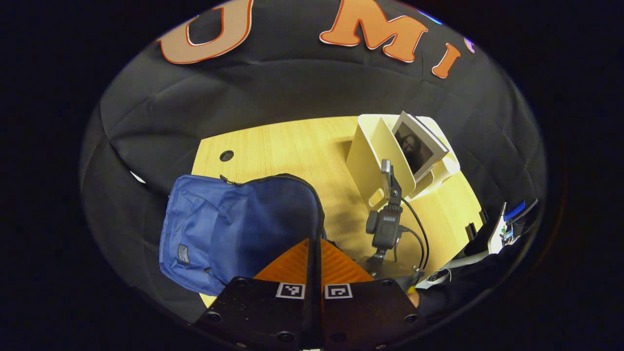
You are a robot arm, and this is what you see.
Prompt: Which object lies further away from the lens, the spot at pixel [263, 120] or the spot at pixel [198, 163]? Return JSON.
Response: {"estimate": "spot at pixel [263, 120]"}

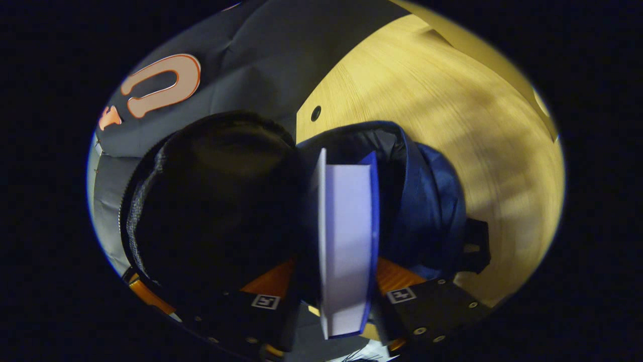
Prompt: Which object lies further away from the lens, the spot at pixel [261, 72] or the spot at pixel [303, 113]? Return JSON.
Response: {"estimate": "spot at pixel [303, 113]"}

